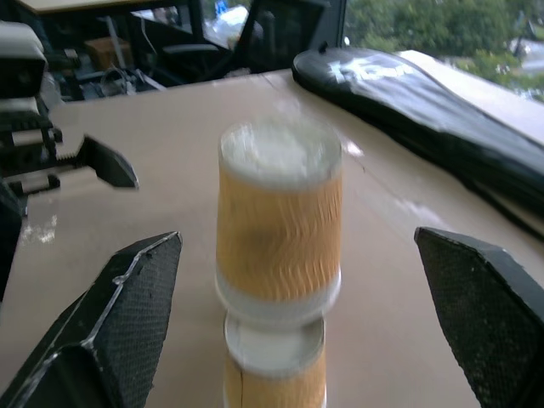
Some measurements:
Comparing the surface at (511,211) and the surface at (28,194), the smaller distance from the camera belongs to the surface at (28,194).
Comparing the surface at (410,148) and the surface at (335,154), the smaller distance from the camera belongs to the surface at (335,154).
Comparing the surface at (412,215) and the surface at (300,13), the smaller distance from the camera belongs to the surface at (412,215).
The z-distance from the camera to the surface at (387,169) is 15.7in.
